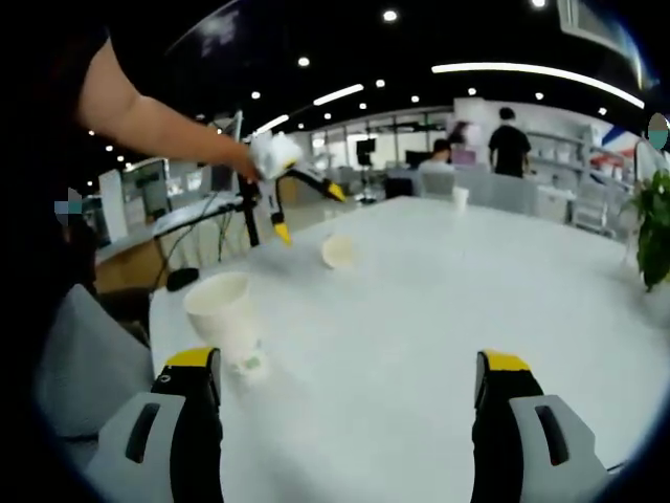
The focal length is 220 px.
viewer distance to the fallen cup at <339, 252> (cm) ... 45.5
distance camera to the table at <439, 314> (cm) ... 28.4
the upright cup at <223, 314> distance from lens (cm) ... 16.0
